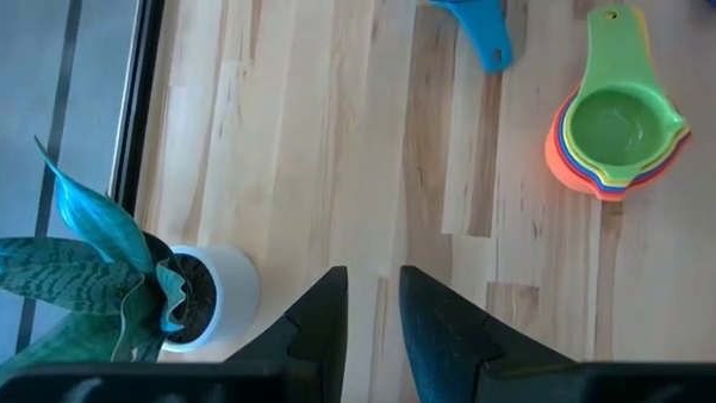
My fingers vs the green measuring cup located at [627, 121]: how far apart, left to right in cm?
The off-center distance of the green measuring cup located at [627, 121] from the gripper centerline is 20.4 cm to the right.
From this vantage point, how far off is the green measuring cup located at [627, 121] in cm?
The green measuring cup located at [627, 121] sits 28.8 cm from the camera.
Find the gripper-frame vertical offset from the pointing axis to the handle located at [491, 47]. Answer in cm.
The up/down move of the end effector in its own frame that lines it up with the handle located at [491, 47] is 8.3 cm up.
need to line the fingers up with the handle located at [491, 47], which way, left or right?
The handle located at [491, 47] lies to the gripper's right.
